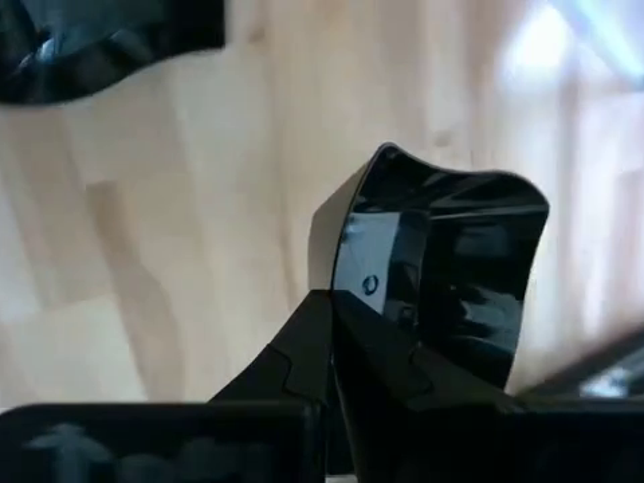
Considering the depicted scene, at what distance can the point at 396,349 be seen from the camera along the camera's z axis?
0.076 meters

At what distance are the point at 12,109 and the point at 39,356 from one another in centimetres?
10.1

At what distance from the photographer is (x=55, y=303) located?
0.583 ft

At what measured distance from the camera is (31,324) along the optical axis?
175 mm

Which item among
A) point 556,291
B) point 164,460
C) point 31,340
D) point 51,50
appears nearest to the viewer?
point 164,460

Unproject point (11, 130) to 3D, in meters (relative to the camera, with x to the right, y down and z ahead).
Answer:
(-0.117, -0.042, 0.156)

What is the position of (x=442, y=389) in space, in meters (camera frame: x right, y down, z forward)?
(0.017, 0.021, 0.062)

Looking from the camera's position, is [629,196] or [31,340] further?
[629,196]

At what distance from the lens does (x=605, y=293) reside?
14.61 inches

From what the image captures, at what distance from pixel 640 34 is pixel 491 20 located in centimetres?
14.0

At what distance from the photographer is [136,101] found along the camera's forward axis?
17.5 cm

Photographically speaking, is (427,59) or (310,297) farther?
(427,59)

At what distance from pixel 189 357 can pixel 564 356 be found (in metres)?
0.308

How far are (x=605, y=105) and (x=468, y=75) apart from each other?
0.429 feet

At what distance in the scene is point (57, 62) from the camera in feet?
0.447

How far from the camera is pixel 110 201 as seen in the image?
0.179 m

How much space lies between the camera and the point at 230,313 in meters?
0.216
